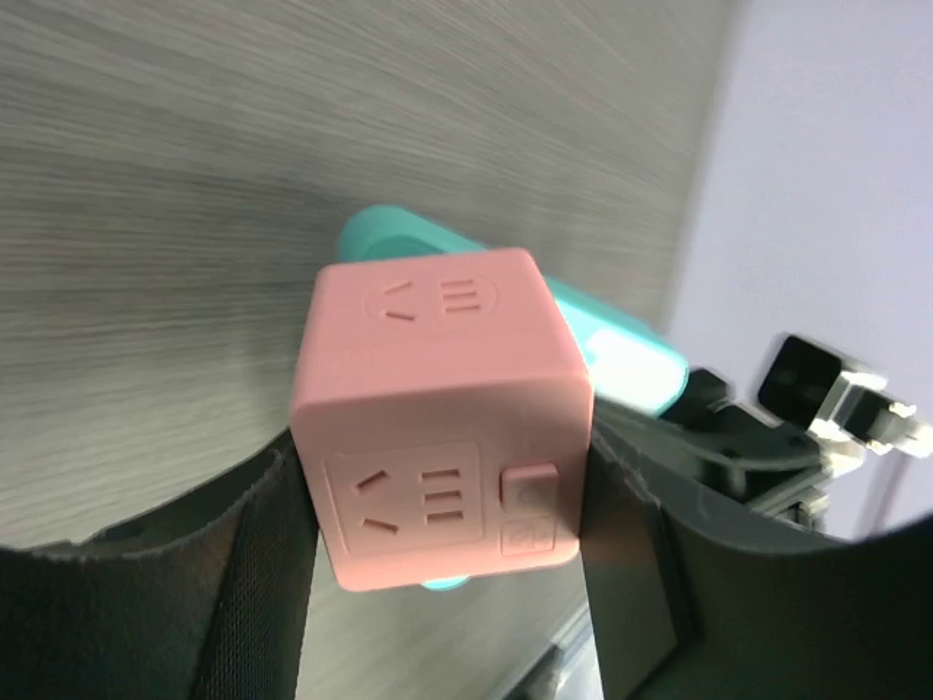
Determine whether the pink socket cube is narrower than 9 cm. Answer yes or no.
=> yes
